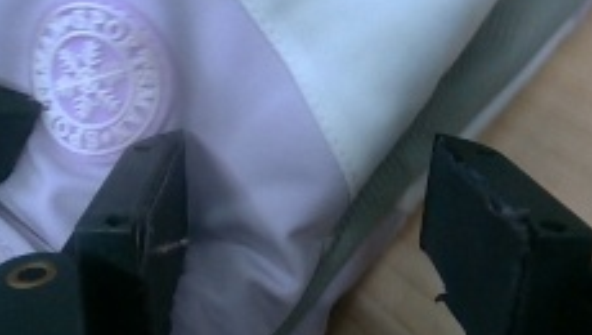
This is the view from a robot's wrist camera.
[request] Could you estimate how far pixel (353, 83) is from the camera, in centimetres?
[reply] 9.2 centimetres
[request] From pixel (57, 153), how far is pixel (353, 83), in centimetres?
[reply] 5.4 centimetres
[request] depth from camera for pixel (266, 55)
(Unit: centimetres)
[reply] 10.3 centimetres
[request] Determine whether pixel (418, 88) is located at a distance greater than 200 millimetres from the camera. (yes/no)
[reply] No
